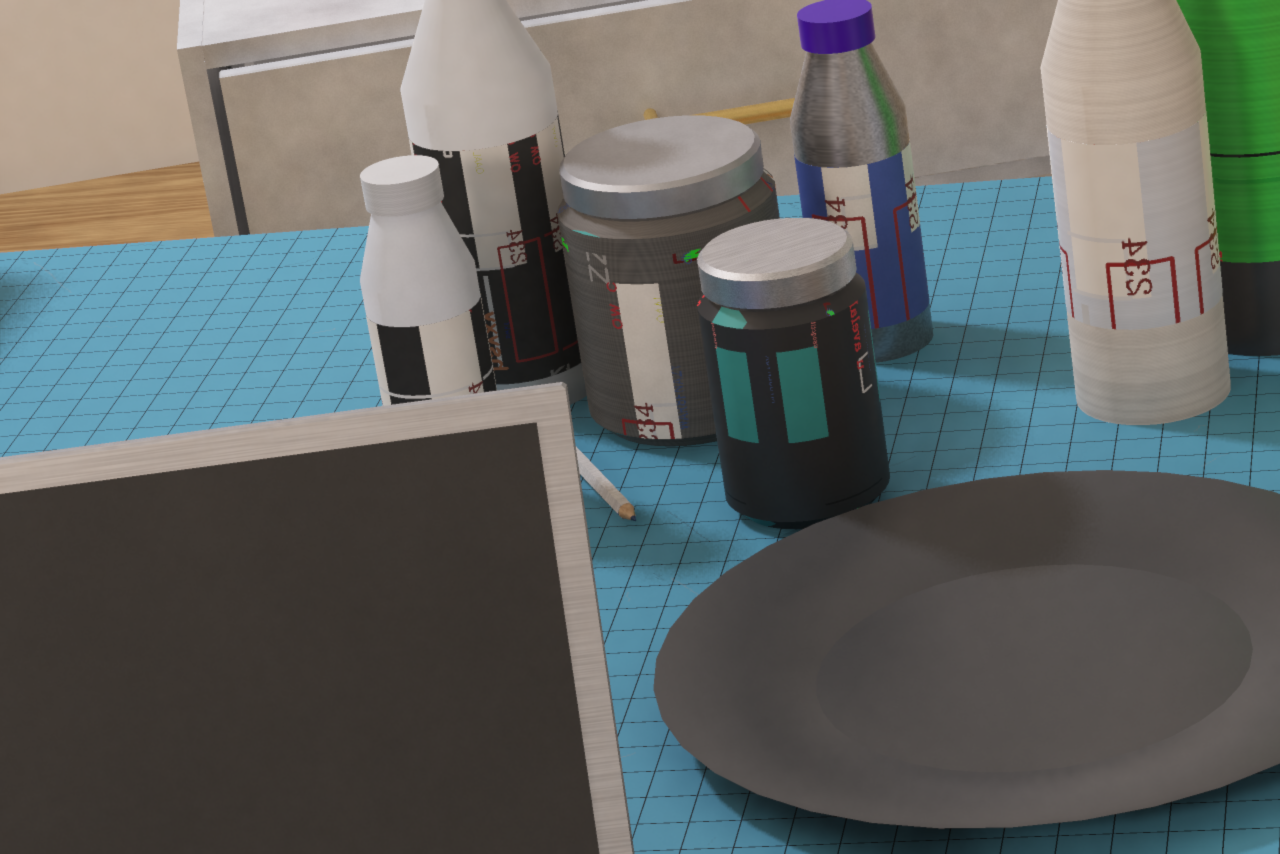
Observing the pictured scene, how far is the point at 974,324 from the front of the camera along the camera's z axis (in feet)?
5.311

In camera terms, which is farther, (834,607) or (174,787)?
(834,607)

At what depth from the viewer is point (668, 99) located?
2.372 meters

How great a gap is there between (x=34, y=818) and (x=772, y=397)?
1.412ft

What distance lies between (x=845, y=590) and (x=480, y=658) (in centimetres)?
34.1

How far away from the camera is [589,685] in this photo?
1.073 meters

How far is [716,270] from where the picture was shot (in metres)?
1.431

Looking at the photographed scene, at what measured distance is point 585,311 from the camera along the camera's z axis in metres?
1.541

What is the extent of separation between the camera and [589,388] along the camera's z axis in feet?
5.128

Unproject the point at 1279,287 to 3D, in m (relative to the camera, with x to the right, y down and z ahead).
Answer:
(0.250, -0.055, 1.534)

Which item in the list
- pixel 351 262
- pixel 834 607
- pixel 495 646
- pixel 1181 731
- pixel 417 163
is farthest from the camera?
pixel 351 262

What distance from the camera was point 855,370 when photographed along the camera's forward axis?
1.443m

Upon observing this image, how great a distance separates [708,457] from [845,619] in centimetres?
17.2

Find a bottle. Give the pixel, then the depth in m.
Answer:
(862, 168), 1.563 m

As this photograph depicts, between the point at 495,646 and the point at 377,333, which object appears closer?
the point at 495,646

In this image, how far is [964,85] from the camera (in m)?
2.385

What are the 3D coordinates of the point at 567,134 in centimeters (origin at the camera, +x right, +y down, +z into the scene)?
(-4.4, -17.7, 237.5)

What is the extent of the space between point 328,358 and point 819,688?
0.417m
